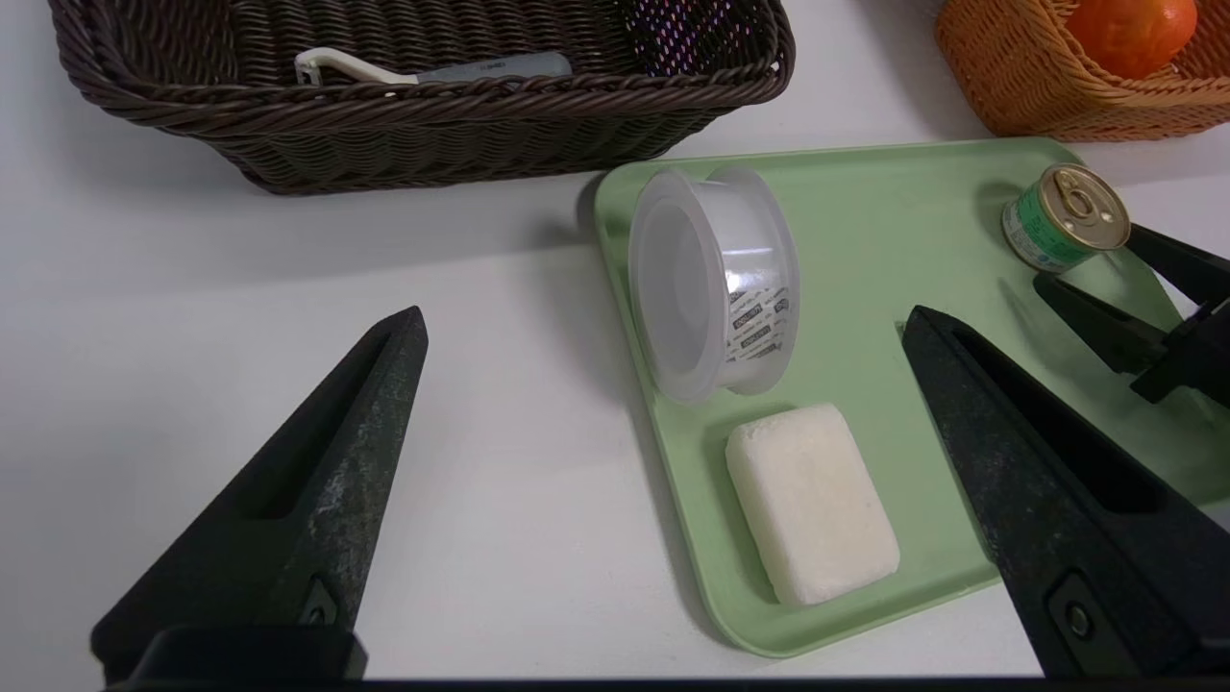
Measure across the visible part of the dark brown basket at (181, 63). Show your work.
Actual size ≈ 27.3 cm
Edge pixels: (85, 97), (774, 97)
Size in the image = 774 - 85 = 689 px
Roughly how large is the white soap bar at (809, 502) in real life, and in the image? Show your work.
Actual size ≈ 8.3 cm
Edge pixels: (775, 415), (845, 592)
Size in the image = √((845 - 775)² + (592 - 415)²) = 190 px
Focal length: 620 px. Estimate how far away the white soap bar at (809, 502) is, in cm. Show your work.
Depth = focal length · actual size / size in the image = 620 · 8.3 / 190 = 27.1 cm
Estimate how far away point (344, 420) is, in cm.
8.6
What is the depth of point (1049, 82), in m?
0.40
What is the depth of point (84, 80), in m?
0.21
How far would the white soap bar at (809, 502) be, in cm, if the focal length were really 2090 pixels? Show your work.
Depth = focal length · actual size / size in the image = 2090 · 8.3 / 190 = 91.3 cm
